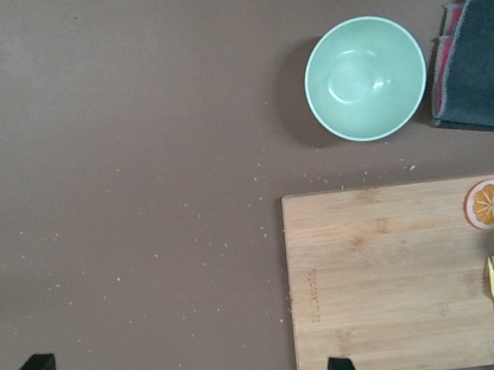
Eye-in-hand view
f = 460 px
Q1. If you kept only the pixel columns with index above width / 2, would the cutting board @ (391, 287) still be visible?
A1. yes

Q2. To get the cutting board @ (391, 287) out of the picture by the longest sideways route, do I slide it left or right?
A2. left

